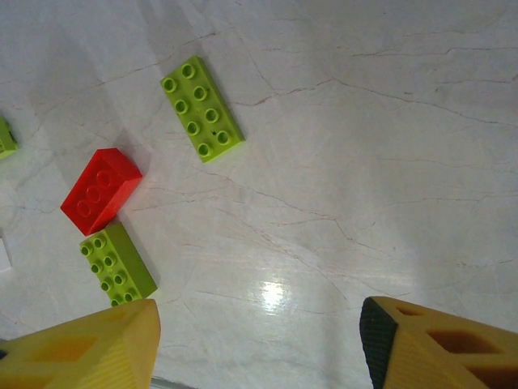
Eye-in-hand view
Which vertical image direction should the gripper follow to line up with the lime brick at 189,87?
Up.
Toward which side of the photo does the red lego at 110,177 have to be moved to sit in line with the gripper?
Right.
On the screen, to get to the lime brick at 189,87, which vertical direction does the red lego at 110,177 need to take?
Up.
